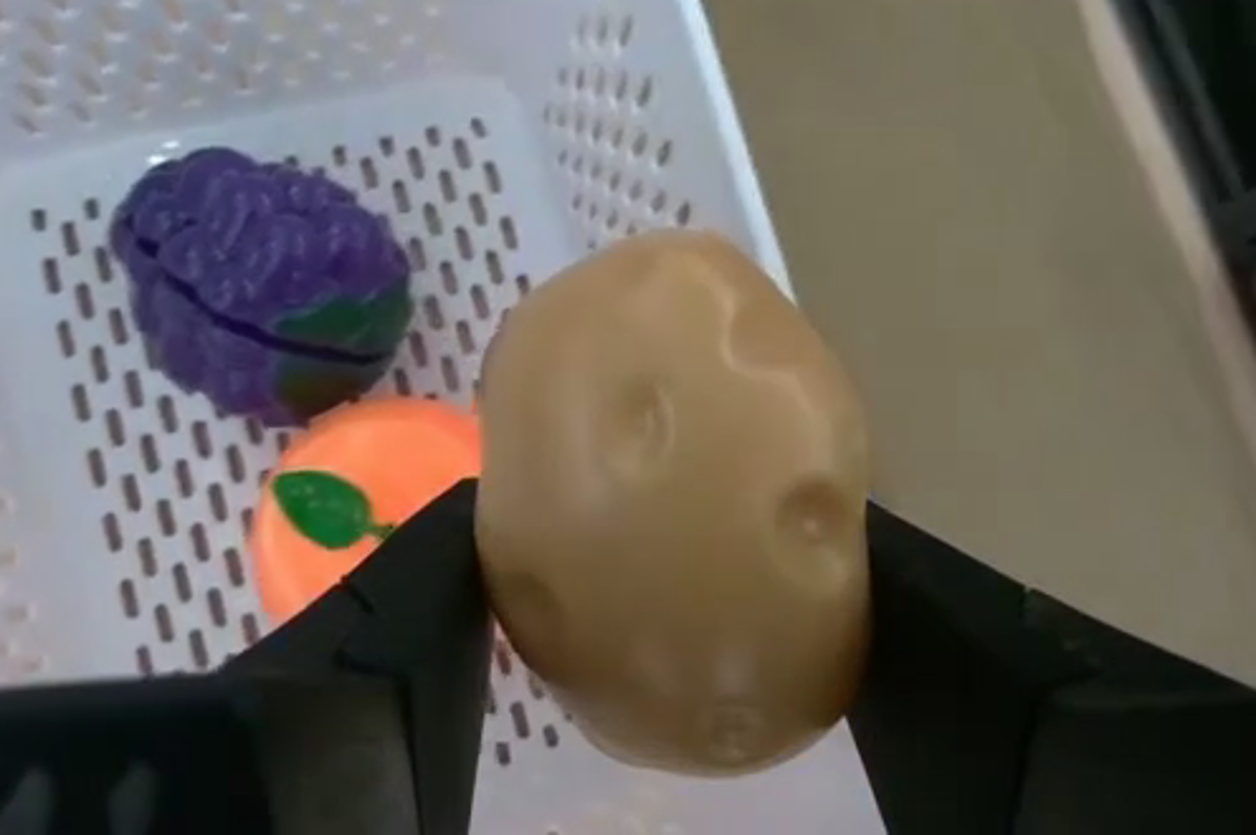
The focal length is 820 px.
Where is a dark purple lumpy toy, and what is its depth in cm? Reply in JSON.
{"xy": [264, 264], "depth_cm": 14.2}
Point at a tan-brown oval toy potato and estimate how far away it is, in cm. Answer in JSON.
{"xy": [674, 479], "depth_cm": 7.8}
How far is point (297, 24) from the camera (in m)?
0.167
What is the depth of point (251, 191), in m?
0.144
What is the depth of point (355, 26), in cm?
17.2
